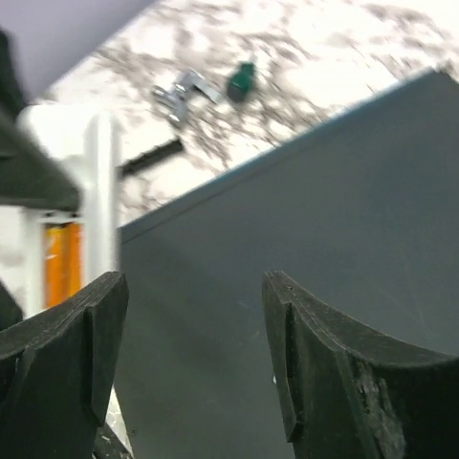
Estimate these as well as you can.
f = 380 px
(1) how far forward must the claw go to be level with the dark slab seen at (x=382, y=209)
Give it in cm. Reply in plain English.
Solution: Along the gripper's pointing direction, the dark slab seen at (x=382, y=209) lies ahead of the fingertips by 15.4 cm.
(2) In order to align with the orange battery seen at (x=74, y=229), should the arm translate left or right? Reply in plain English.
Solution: In this image, the orange battery seen at (x=74, y=229) sits on the gripper's left.
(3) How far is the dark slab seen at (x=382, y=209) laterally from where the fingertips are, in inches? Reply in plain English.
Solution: The left-right offset of the dark slab seen at (x=382, y=209) with respect to the end effector is 6.5 in to the right.
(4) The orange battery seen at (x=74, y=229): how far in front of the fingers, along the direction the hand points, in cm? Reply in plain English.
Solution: Looking down the gripper's axis, the fingertips are behind the orange battery seen at (x=74, y=229) by 4.1 cm.
